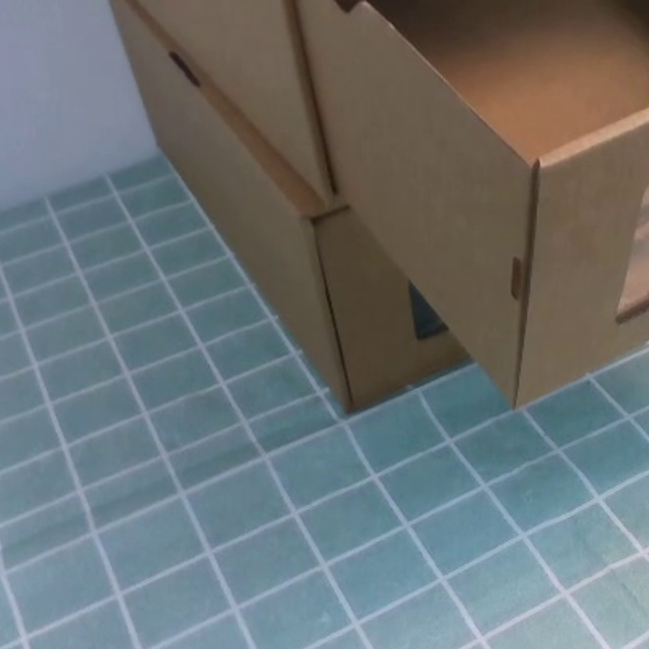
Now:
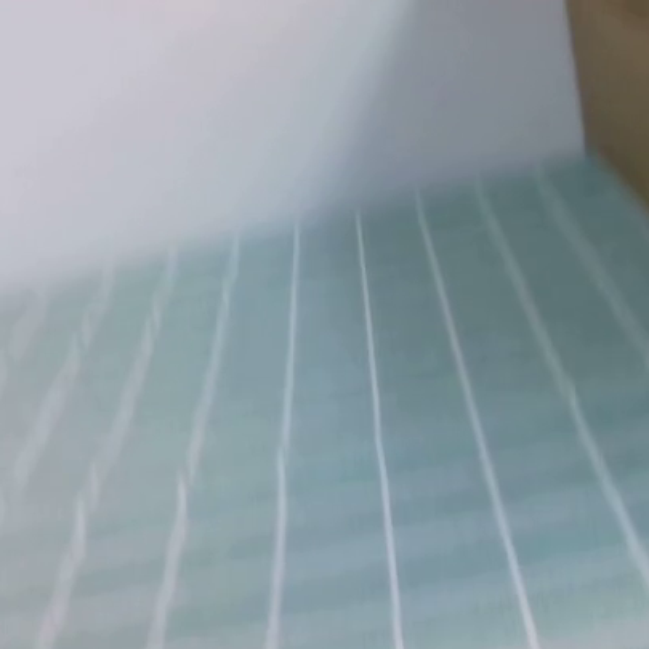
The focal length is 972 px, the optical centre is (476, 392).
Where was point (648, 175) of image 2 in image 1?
[225, 235]
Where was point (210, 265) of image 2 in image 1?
out of view
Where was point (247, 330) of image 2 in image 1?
out of view
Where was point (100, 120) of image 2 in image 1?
out of view
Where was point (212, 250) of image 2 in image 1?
out of view
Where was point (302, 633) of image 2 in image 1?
out of view
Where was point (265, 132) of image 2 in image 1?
out of view
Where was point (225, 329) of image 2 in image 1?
out of view
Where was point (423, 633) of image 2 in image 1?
out of view
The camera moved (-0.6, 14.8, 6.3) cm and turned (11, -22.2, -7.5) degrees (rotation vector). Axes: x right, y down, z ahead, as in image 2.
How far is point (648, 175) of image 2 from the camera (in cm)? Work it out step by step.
Match in image 1: (225, 235)
Lens distortion: small
Without the rotation = (225, 235) rotated by (-11, 22.2, 7.5) degrees = (618, 420)
Parallax in y = 420 - 175 = 245 px
Pixels from centre = 420 - 392 = 28 px
Depth = (focal length * move down - pixels from centre * move ahead) / parallax = (972 * 14.8 - 28 * 6.3) / 245 = (14385.6 - 176.4) / 245 = 14209.2 / 245 = 58.0 cm
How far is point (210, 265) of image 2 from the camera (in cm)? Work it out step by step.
Match in image 1: out of view, so can't triangulate
Estimated depth ~ 70.6 cm
